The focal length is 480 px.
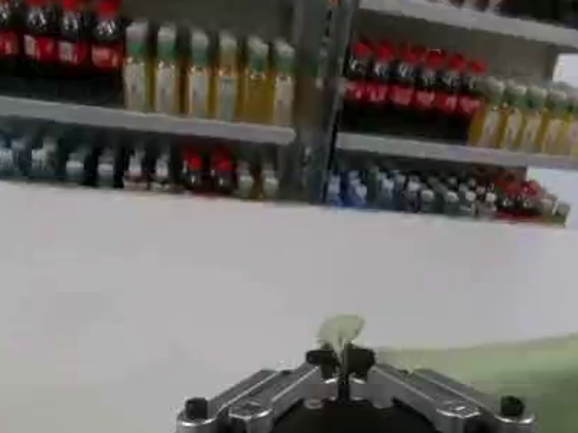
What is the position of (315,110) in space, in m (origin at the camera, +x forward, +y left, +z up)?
(1.189, -0.068, 0.261)

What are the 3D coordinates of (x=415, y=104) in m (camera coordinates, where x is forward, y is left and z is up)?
(1.333, -0.355, 0.312)

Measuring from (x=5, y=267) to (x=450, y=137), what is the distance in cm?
127.4

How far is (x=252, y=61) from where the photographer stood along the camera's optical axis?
4.018ft

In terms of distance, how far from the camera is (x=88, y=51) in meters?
1.141

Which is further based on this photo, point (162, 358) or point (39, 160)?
point (39, 160)

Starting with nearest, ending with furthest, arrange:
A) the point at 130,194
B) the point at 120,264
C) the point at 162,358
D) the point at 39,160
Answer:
the point at 162,358
the point at 120,264
the point at 130,194
the point at 39,160

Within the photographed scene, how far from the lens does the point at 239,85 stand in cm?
124.3

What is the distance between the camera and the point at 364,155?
1.600 meters

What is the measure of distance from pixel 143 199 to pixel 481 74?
112.5 cm

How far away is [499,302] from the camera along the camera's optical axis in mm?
446

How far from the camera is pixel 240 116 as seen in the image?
4.141 feet

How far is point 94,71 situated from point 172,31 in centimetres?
20.9

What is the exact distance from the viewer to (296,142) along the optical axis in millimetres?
1277

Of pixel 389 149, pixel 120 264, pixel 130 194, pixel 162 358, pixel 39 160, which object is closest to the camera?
pixel 162 358

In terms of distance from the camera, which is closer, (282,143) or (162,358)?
(162,358)

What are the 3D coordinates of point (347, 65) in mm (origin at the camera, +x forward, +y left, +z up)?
(1261, -155, 394)

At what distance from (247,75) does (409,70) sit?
43.9 cm

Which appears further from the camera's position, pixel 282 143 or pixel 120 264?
pixel 282 143

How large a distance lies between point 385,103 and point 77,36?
2.554 feet

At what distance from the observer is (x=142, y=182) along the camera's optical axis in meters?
1.252

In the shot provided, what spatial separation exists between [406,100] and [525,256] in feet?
2.766

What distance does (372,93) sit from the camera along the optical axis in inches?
50.91
